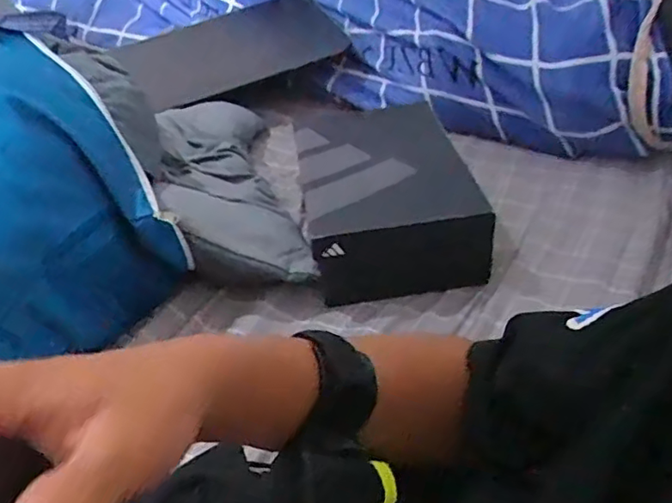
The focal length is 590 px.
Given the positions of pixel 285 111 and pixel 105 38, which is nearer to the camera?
pixel 285 111

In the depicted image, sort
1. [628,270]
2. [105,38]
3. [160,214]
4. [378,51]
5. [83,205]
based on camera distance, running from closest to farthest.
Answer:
[83,205], [160,214], [628,270], [378,51], [105,38]

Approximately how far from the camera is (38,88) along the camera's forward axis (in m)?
0.646

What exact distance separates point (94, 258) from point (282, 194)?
1.206 ft

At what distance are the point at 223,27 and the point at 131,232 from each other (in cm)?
97.7

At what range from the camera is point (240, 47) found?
1.567 metres

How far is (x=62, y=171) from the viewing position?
0.612 metres

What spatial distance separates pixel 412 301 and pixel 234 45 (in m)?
1.061

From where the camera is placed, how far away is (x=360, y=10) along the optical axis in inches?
45.09

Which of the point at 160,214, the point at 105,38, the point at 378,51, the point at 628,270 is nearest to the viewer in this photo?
the point at 160,214

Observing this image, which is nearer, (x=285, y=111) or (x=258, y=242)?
(x=258, y=242)

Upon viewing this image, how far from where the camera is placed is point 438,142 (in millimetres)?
863

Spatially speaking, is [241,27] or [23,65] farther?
[241,27]

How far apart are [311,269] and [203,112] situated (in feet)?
1.497

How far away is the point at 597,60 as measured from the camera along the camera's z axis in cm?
88.2

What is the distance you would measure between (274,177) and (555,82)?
0.482m

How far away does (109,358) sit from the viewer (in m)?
0.229

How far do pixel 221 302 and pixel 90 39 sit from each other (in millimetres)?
1061

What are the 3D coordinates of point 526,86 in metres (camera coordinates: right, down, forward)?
(0.313, -0.272, 0.968)

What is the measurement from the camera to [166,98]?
1.728 meters

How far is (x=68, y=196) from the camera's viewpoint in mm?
613

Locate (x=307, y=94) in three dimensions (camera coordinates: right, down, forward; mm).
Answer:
(-56, -304, 1142)

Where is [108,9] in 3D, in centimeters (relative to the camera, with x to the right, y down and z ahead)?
(-56.5, -60.3, 146.4)
